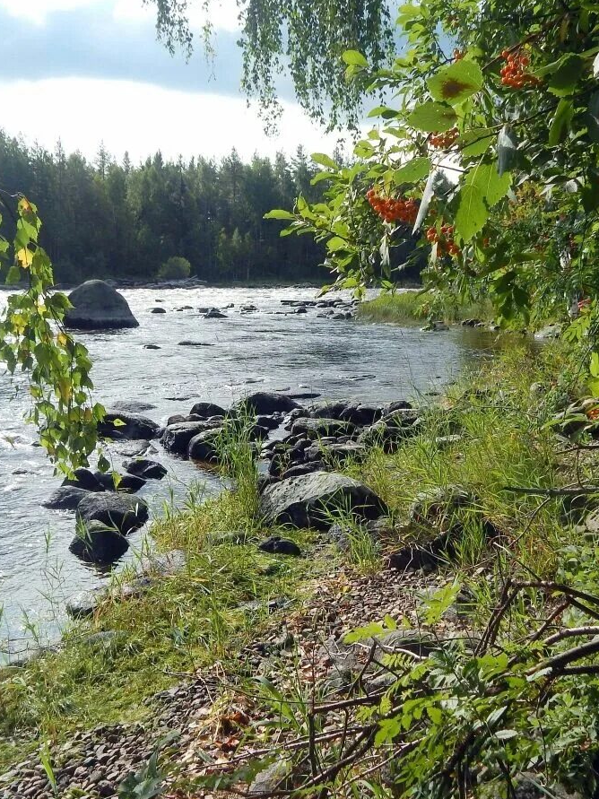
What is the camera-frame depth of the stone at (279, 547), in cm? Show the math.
Opposite edges: (258, 546), (301, 551)
True span across the view ~ 30.5 cm
Span in pixels = sqrt((301 - 258)**2 + (551 - 546)**2) = 43 px
Focal length ~ 690 px
Depth = focal length * true span / span in pixels = 690 * 30.5 / 43 = 489.4 cm
